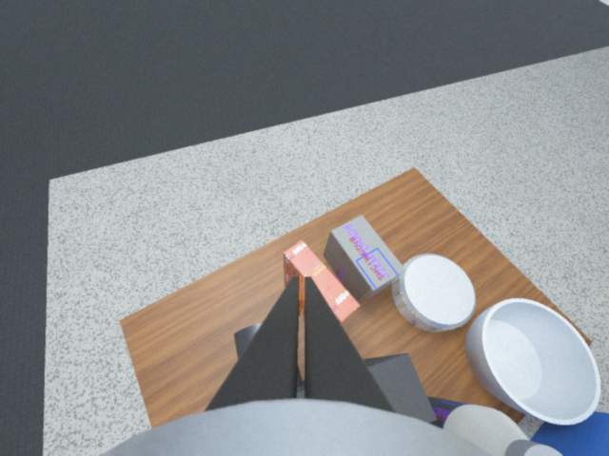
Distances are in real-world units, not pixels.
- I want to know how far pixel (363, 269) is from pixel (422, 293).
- 3 inches
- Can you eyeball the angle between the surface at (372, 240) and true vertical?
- 90 degrees
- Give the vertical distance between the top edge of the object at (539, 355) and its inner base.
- 2 inches
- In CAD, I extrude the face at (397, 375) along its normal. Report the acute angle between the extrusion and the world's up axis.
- 0 degrees
